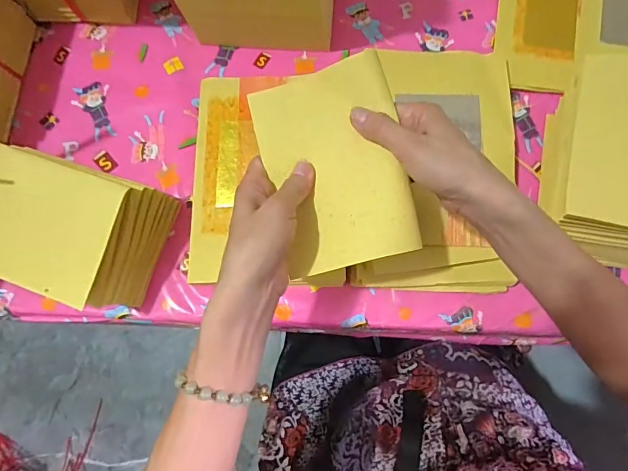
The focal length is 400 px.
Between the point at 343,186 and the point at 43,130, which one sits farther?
the point at 43,130

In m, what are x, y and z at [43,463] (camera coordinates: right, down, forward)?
(-0.723, 0.615, 1.117)

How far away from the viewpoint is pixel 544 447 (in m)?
0.40

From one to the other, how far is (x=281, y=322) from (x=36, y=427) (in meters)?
1.12

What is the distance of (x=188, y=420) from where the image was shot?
27.2cm

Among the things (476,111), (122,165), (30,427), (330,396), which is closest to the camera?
(476,111)

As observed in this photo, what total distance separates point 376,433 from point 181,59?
49.9 cm

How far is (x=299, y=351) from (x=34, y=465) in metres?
1.00

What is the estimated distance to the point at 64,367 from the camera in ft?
3.87

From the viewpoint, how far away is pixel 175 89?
48.6cm

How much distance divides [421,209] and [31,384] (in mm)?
1273

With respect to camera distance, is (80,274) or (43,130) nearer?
(80,274)

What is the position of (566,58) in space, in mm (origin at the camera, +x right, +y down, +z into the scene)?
(299, -209, 447)

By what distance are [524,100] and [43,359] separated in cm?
136.3

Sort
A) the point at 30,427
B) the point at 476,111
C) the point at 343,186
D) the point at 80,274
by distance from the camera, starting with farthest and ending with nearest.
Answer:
the point at 30,427 > the point at 476,111 > the point at 80,274 > the point at 343,186

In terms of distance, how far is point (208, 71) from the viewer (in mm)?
487

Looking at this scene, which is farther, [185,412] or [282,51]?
[282,51]

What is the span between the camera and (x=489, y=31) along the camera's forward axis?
0.47 metres

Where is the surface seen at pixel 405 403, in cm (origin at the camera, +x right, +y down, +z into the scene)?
(11.5, 20.9, 48.3)

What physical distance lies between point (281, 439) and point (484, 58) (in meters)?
0.53

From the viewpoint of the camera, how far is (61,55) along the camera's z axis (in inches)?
19.91

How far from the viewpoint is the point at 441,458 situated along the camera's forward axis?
38.5 cm

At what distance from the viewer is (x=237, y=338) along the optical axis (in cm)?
27.9
